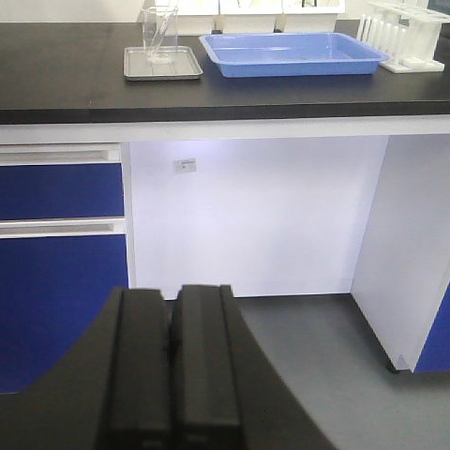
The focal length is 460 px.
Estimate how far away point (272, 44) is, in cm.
103.8
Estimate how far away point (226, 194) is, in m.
1.192
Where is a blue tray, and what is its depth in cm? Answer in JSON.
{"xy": [329, 60], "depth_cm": 83.1}
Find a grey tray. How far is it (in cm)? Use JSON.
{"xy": [184, 67], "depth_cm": 89.7}
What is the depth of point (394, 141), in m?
1.124
